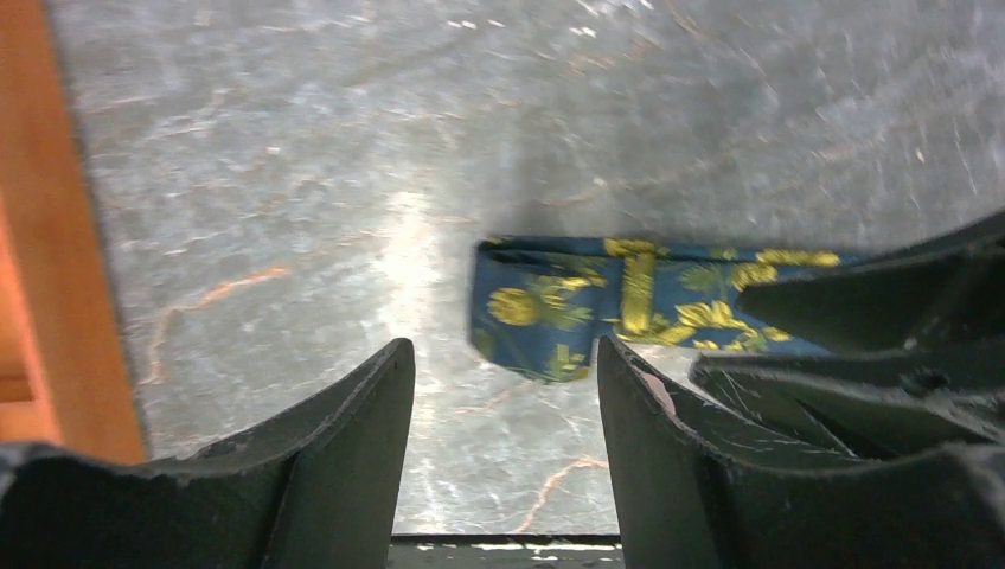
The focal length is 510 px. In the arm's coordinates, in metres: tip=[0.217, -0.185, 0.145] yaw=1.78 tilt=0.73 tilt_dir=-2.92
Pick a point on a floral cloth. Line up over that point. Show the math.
Floral cloth: pixel (567, 289)
Going straight down, the gripper lands at: (507, 299)
Gap right in the picture ≈ 0.026 m
Gap up in the picture ≈ 0.006 m
Picture right, in the arm's axes = (cos(yaw), sin(yaw)) = (cos(1.78), sin(1.78)) = (-0.208, 0.978)
Picture up, in the arm's axes = (-sin(yaw), cos(yaw)) = (-0.978, -0.208)
Move = gap right × picture right + gap up × picture up = 0.026 × (-0.208, 0.978) + 0.006 × (-0.978, -0.208) = (-0.011, 0.024) m
New position = tip + move = (0.217, -0.185) + (-0.011, 0.024) = (0.206, -0.161) m
Distance to move = √((-0.011)² + 0.024²) = 0.026 m
Lined up to begin with (within 0.02 m)? 0.026 ≥ 0.02, so no
